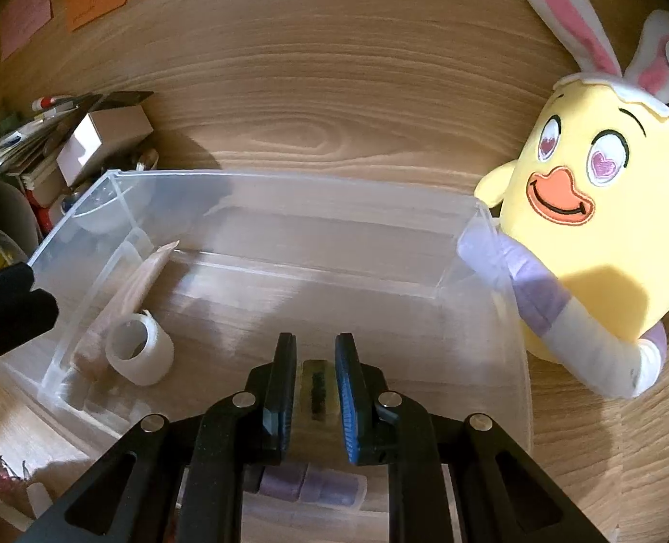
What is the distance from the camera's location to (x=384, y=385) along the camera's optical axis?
9.0 centimetres

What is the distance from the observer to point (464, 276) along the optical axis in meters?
0.165

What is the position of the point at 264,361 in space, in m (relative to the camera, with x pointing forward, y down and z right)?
(0.164, 0.053, -0.040)

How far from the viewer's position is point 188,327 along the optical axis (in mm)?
176

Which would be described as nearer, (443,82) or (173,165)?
(443,82)

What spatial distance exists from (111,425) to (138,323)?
70 mm

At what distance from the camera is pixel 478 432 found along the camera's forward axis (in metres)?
0.064

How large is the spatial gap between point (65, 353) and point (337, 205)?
0.690 feet

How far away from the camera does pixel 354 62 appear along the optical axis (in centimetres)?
17.2

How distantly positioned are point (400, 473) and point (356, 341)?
123mm

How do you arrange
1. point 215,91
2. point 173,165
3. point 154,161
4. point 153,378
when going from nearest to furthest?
point 153,378
point 215,91
point 154,161
point 173,165

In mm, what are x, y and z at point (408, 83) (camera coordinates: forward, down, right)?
(178, -135, 56)

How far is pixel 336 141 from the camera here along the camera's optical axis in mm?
224

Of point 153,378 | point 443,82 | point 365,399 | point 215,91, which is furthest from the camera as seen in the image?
point 215,91

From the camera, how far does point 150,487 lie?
0.134 feet

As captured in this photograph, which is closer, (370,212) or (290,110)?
(370,212)

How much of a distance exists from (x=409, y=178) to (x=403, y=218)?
0.287ft

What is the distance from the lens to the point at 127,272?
19.2 cm

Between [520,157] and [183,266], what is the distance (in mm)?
256

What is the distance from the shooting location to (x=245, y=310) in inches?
7.35

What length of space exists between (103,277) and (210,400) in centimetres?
12.8

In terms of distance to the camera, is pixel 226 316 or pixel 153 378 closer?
pixel 153 378

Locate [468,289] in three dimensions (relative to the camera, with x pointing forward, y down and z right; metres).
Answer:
(0.160, 0.010, 0.078)
